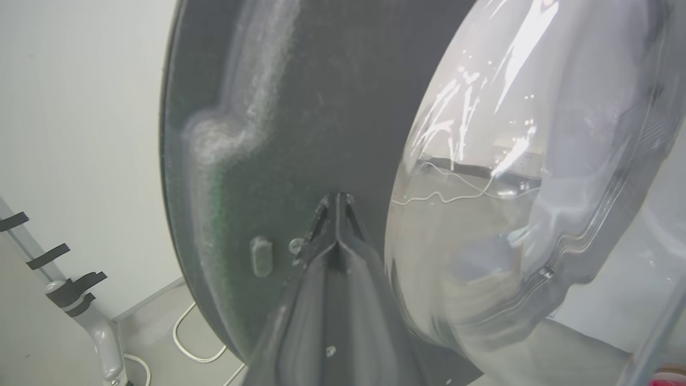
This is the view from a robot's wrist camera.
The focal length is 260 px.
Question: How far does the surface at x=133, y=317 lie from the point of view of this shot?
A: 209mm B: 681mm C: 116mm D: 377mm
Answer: B

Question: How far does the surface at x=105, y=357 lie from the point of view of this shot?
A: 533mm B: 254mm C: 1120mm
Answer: A

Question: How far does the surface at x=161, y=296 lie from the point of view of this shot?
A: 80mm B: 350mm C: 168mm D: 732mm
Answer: D

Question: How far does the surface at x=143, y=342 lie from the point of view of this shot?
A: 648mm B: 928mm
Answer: A

